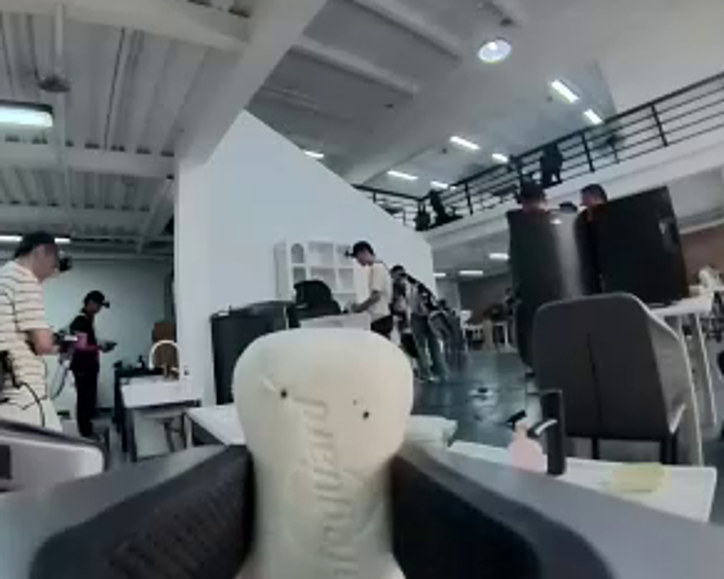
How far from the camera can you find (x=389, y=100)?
759.2 centimetres

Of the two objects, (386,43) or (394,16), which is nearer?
(394,16)

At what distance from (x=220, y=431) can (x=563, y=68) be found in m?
7.413

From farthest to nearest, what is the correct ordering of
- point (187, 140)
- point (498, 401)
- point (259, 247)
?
point (259, 247)
point (498, 401)
point (187, 140)

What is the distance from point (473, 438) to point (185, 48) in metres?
3.120

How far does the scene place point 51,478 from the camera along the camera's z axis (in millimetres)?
153

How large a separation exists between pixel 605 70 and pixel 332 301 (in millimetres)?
6209

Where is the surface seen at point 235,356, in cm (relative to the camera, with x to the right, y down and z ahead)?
(-94.5, 51.5, 269.9)

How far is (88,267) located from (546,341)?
5.276 metres

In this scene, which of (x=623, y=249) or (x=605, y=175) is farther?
(x=605, y=175)

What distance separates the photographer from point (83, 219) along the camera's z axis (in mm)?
3898

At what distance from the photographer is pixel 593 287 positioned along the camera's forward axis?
1.514 meters

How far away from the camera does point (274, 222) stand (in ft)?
13.730

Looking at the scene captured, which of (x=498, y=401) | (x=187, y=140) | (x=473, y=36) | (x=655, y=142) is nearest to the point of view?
(x=187, y=140)

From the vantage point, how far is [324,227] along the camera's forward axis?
4682 mm

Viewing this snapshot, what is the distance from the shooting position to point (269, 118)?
7.634 m

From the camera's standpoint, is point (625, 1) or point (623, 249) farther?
point (625, 1)

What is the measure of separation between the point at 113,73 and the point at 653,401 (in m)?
3.153

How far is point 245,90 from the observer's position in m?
2.068

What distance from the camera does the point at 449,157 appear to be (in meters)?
9.027

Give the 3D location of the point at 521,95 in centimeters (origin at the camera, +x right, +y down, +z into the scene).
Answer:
(310.7, -364.3, 643.4)

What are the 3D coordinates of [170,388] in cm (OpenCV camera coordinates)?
(-119.8, 64.7, 216.1)

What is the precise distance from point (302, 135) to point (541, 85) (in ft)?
17.227
